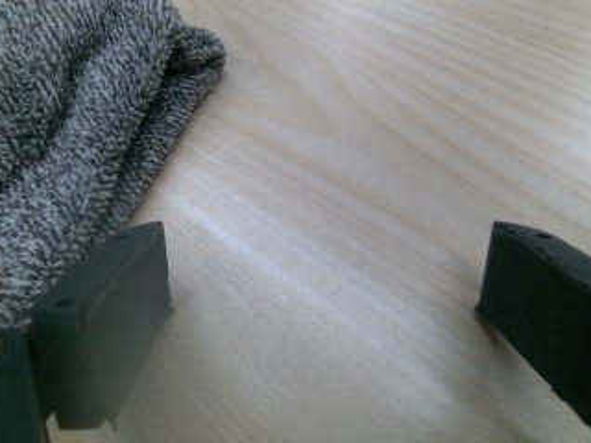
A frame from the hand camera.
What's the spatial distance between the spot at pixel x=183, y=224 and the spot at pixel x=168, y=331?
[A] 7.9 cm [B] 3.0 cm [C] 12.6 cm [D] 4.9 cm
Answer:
B
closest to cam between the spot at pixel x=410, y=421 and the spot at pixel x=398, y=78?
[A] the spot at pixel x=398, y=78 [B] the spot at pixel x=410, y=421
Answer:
B
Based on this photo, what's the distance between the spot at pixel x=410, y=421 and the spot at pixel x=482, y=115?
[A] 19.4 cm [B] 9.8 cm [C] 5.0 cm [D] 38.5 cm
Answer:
B
